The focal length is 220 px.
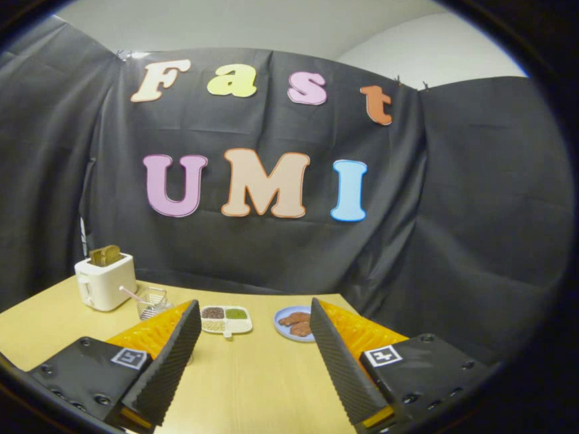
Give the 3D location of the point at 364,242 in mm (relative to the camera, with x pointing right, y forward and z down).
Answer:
(325, 903, 123)

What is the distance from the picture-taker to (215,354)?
0.403 meters

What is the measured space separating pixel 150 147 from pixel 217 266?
70.2 centimetres

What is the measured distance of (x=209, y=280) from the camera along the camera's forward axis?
900 millimetres

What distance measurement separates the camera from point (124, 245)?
2.756 ft

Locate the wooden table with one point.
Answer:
[241,390]

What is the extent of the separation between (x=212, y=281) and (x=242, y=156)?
2.091 feet

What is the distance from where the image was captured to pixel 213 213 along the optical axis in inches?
34.16

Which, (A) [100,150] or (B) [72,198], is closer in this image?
(B) [72,198]

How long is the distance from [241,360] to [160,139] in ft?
3.342

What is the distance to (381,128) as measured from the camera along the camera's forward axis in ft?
3.063

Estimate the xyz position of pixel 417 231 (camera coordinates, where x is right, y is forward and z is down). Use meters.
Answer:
(0.614, 0.920, 0.074)

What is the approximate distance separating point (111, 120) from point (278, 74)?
90.7 centimetres

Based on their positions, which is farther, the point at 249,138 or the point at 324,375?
the point at 249,138

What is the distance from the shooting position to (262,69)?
0.840 m

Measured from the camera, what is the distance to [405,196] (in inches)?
36.74

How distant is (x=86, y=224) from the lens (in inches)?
30.45
